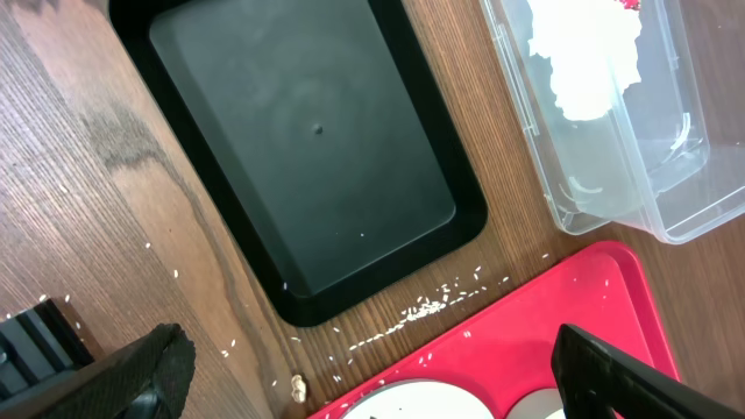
Could you tell me the side and height adjustment to line the gripper up with the red tray at (490, 356)? In cm, please. Digits only. Count right and down as positive. -> (11.7, 22.2)
For alignment with the black tray at (291, 80), what lateral step should the arm take? In cm, please. Digits only. Use signs: + is right. -> -6.6
In the gripper frame, what's the up/down move from the current aim to the black tray at (291, 80)? In cm, please. Digits only. Count down as positive. -> -3.3
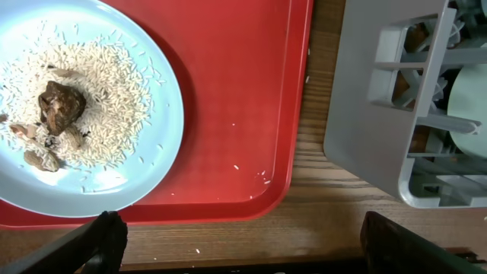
Could you tell me the side and height adjustment to line the gripper up with the red tray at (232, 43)? In cm, please. Digits only. Positive means right and down. -> (-1.0, -5.1)
For alignment with the round light blue plate at (53, 194), what lateral step should the arm take? In cm, please. Digits only. Count right as positive. -> -17.4
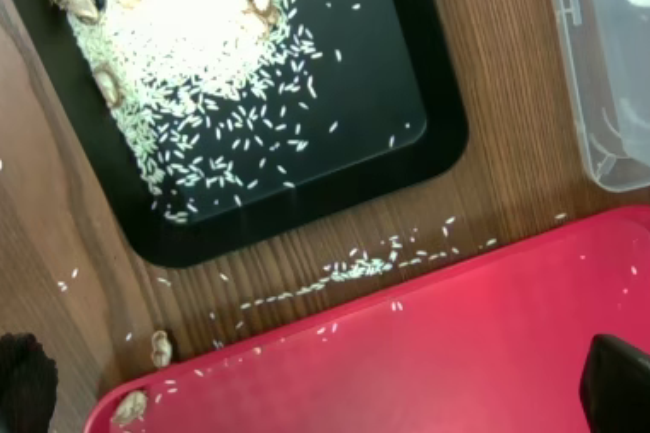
Could you tell me the side and height adjustment to line the gripper up with the red tray at (417, 381)? In cm, please. Digits only. Use signs: + is right and down. -> (6.7, 22.1)
For alignment with the black tray at (388, 91), what lateral step should the arm take? In cm, please. Digits only. Count right as positive. -> 4.0
